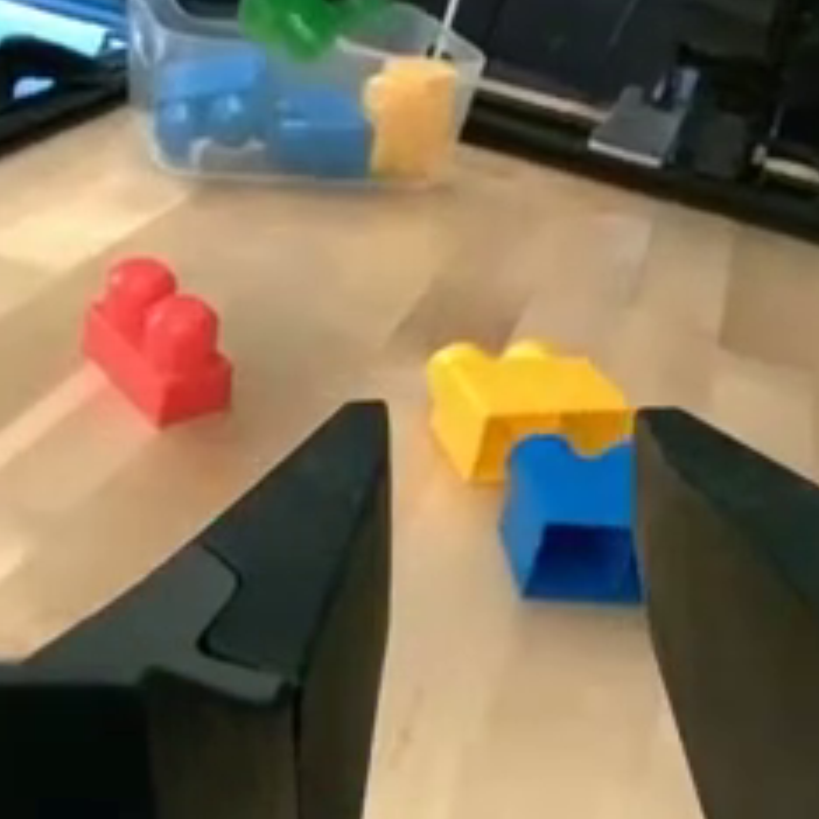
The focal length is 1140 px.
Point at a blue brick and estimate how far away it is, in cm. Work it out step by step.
Position in the image: (572, 512)
Endpoints: (570, 446), (570, 600)
Size in pixels = 600 − 446 = 154 px
True size ≈ 5.0 cm
Depth = focal length × true size ÷ size in pixels = 1140 × 5.0 ÷ 154 = 37.0 cm
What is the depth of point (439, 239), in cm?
62.0
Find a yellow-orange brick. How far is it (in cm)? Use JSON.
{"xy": [523, 400], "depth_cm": 41.5}
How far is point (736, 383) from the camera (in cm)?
53.2
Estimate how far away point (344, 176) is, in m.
0.669
